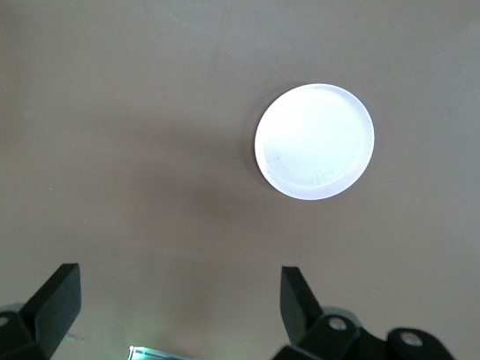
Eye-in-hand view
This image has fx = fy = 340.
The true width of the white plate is 186 mm.
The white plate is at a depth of 545 mm.
